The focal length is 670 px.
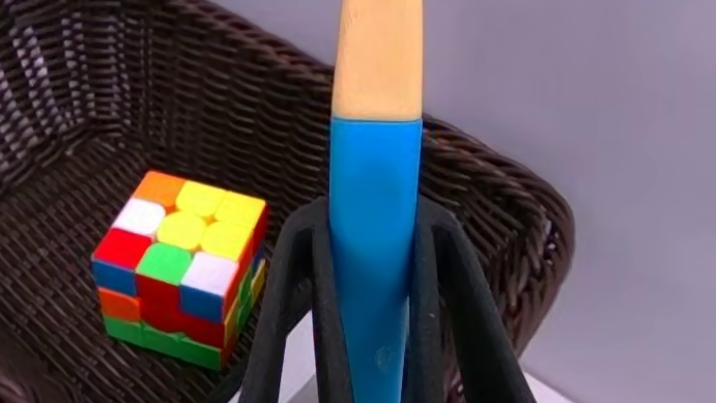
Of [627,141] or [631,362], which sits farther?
[631,362]

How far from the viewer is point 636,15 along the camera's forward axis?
230 millimetres

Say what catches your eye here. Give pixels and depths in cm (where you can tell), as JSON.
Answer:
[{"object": "wooden spoon", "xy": [374, 289]}, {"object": "multicoloured cube", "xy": [179, 262], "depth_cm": 26.1}]

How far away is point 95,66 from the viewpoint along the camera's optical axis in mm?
380

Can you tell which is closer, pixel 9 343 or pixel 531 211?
pixel 531 211

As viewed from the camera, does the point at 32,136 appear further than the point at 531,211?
Yes

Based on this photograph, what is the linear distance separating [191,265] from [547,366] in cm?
18.1

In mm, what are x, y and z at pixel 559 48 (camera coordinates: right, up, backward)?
(71, 54, -251)

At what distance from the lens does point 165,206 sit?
0.922 ft

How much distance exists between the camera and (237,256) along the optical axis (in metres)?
0.266

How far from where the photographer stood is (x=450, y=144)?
27.7 centimetres

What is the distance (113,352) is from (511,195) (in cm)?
18.9

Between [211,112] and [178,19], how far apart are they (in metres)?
0.049

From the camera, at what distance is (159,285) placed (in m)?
0.257

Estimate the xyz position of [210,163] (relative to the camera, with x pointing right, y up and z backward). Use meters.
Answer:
(-0.082, 0.021, -0.369)

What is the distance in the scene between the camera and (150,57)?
362 mm

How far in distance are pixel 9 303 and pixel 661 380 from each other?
0.301 m

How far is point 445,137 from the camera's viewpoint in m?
0.280
